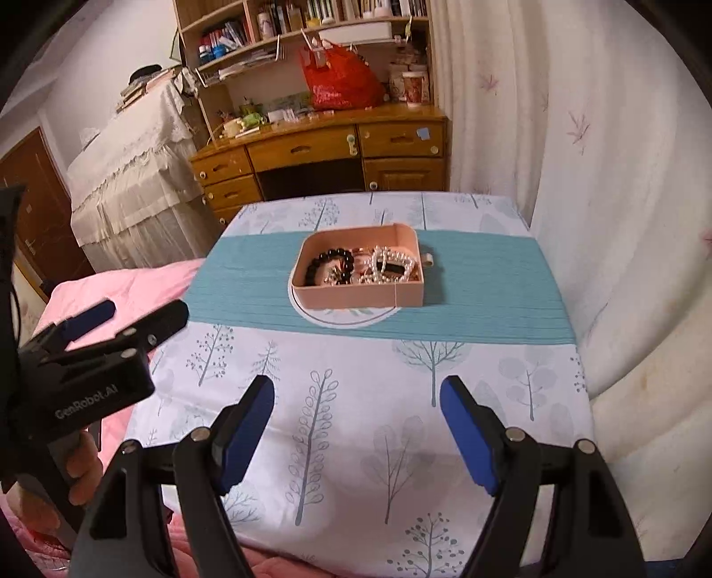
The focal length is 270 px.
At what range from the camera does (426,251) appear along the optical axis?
42.9 cm

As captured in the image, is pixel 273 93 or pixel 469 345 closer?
pixel 469 345

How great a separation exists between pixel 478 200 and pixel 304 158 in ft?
2.623

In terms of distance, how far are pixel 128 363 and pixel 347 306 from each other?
31.2cm

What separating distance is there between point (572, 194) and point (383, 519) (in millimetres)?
469

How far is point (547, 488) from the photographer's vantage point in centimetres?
18.8

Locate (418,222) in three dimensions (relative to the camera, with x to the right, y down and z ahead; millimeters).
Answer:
(115, -157, 484)

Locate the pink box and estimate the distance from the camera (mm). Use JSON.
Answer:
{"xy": [357, 299], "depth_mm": 364}

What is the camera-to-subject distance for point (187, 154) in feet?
3.505

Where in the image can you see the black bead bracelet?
[332,262]

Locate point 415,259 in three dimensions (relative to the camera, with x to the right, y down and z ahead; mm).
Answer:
(84, -67, 383)

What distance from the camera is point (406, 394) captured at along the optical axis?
0.956ft

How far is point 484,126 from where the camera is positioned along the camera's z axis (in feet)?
1.785

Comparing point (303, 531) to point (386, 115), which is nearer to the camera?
point (303, 531)

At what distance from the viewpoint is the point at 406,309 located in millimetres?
365

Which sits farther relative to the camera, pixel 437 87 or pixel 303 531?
pixel 437 87

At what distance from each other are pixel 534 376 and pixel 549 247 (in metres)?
0.237

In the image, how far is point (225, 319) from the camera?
1.313ft

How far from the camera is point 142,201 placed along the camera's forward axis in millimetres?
1065
